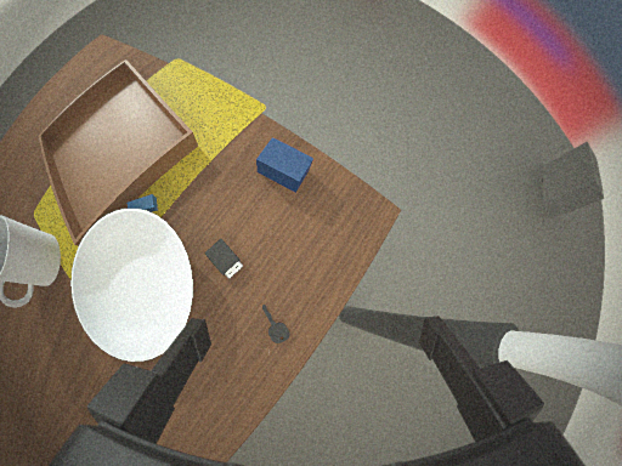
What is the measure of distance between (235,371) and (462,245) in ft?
5.187

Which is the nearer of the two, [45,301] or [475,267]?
[45,301]

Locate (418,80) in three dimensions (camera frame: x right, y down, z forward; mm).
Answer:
(924, -1310, 1736)

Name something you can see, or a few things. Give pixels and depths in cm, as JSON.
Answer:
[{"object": "key", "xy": [276, 329], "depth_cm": 27.6}, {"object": "plug", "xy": [224, 259], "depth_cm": 27.5}, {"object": "mug", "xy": [38, 257], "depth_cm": 18.8}, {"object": "bowl", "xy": [131, 284], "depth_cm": 25.3}, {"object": "block", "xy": [283, 164], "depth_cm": 29.0}, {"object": "tray", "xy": [111, 147], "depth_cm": 28.5}]

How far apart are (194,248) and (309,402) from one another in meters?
1.145

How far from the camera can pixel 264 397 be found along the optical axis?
0.256 metres

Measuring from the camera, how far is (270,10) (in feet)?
5.544

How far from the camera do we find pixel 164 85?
1.073 feet

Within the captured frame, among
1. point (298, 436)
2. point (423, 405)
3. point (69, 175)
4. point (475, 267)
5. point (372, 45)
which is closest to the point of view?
point (69, 175)

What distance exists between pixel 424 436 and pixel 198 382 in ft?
5.321

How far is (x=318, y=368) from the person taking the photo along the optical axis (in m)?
1.109

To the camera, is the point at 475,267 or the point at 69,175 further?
the point at 475,267

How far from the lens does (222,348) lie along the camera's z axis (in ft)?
0.859

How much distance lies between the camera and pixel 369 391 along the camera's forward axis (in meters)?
1.118

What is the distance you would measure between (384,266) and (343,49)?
1.744 m

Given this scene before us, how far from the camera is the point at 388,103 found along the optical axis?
158.0cm

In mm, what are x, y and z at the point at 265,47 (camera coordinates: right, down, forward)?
(-350, -1421, 1532)

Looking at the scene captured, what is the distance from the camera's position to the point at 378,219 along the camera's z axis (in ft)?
1.097
